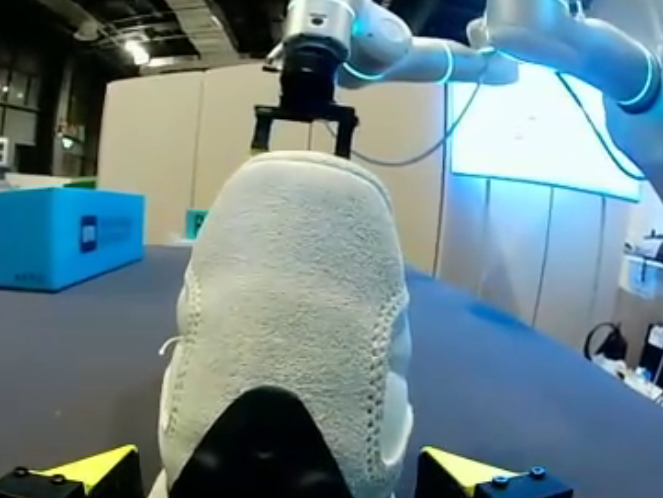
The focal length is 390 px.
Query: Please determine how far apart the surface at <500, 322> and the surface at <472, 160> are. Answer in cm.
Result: 164.5cm
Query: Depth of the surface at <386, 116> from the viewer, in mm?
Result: 2264mm
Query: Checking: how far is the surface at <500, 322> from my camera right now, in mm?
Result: 494mm
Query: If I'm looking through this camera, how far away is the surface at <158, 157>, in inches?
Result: 98.2in
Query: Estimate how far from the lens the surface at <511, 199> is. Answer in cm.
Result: 225.2cm
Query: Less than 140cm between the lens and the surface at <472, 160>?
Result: No
